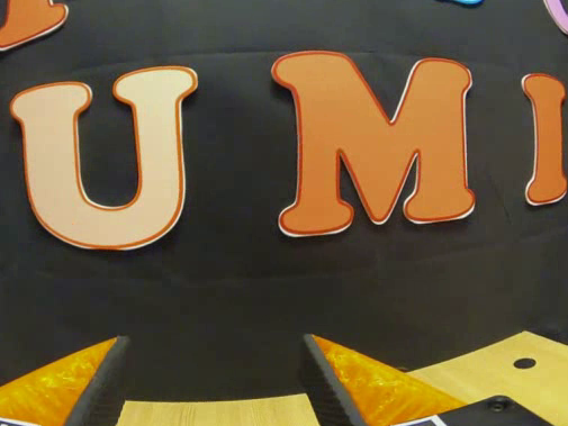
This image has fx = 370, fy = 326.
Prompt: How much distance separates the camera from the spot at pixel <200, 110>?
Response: 0.486 m

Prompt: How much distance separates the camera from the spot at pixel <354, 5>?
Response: 0.507 m

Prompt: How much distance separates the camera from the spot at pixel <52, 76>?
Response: 0.435 m

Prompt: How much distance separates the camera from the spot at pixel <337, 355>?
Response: 0.127 m

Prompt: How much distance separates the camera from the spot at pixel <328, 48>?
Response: 0.507 m

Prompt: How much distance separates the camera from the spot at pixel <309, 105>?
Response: 0.509 m

